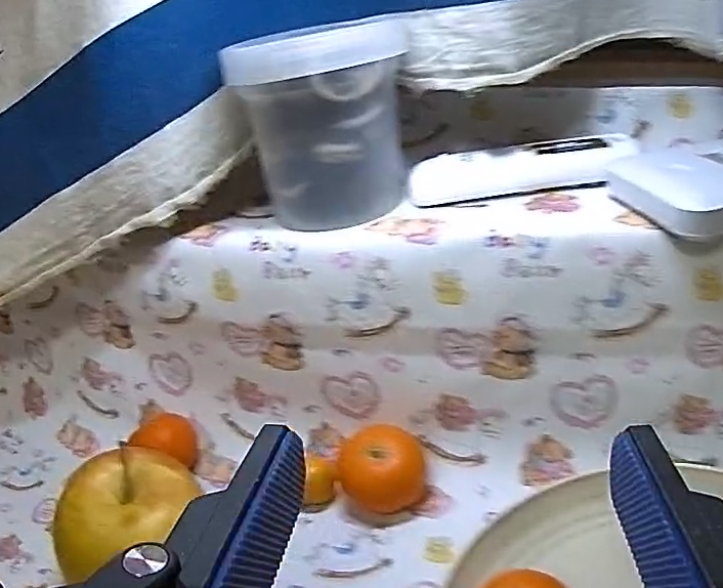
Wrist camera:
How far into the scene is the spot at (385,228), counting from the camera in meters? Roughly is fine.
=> 0.33
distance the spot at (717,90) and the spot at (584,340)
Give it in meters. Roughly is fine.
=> 0.19
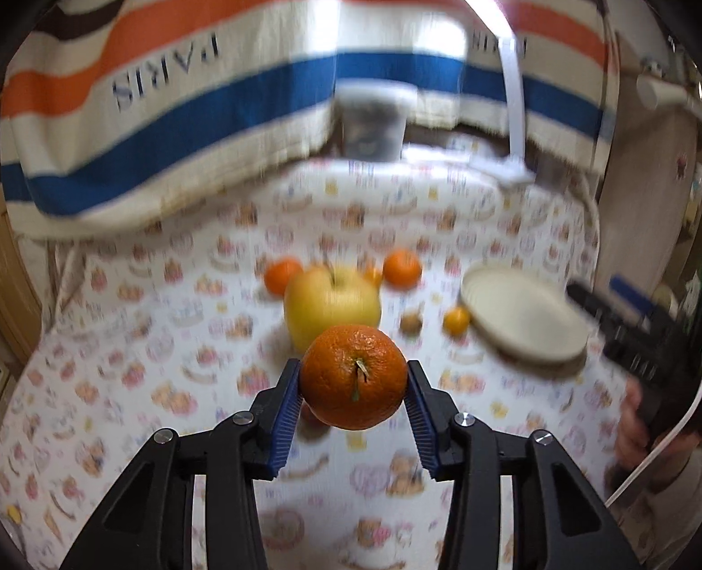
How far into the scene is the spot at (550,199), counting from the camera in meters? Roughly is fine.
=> 0.37
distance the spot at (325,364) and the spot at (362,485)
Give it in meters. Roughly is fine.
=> 0.12
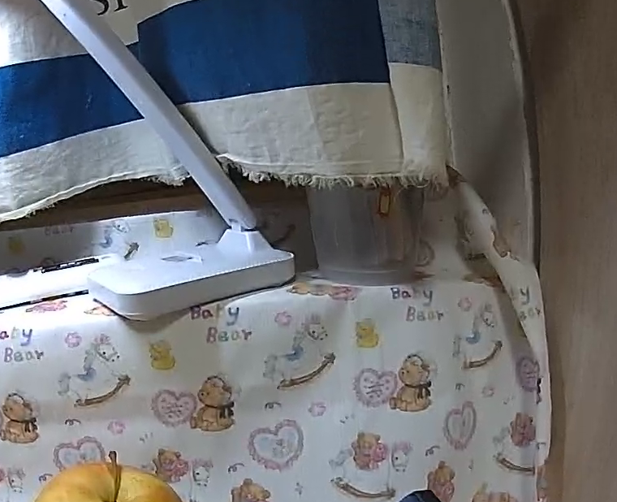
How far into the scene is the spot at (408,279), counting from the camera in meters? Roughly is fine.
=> 0.35
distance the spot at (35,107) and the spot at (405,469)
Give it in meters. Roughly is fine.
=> 0.35
